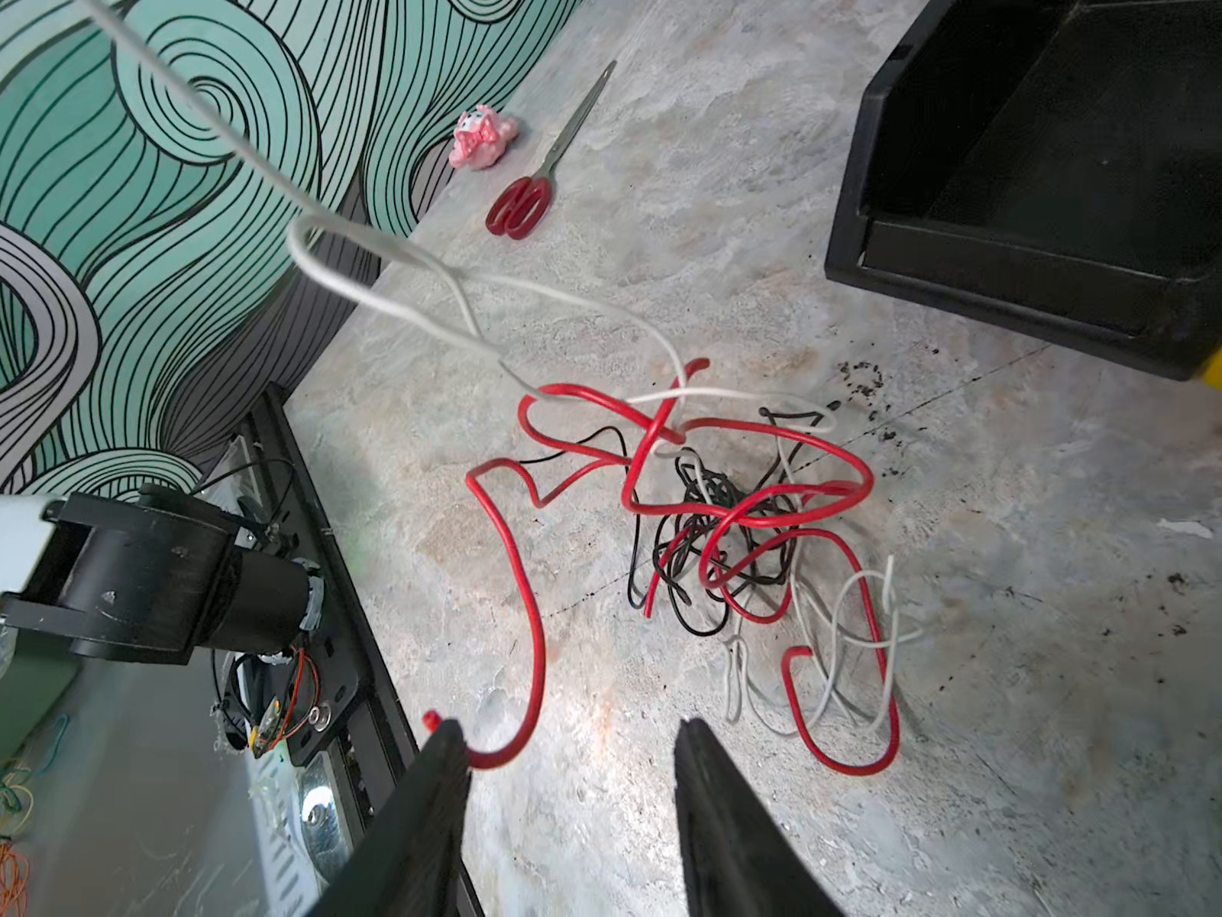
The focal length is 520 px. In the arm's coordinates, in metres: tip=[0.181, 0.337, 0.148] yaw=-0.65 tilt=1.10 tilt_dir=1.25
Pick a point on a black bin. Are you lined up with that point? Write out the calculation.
Black bin: at (1061, 186)
Where the gripper would land if it went straight down: (758, 763)
Error right in the image ≈ 0.165 m
Error up in the image ≈ 0.193 m
Image right, in the arm's axes = (cos(yaw), sin(yaw)) = (cos(-0.65), sin(-0.65)) = (0.796, -0.605)
Image up, in the arm's axes = (-sin(yaw), cos(yaw)) = (0.605, 0.796)
Move = error right * image right + error up * image up = 0.165 * (0.796, -0.605) + 0.193 * (0.605, 0.796) = (0.248, 0.054) m
Target = tip + move = (0.181, 0.337) + (0.248, 0.054) = (0.429, 0.391) m
Distance to move = sqrt(0.248^2 + 0.054^2) = 0.254 m
Lined up (within 0.02 m)? 0.254 >= 0.02, so no
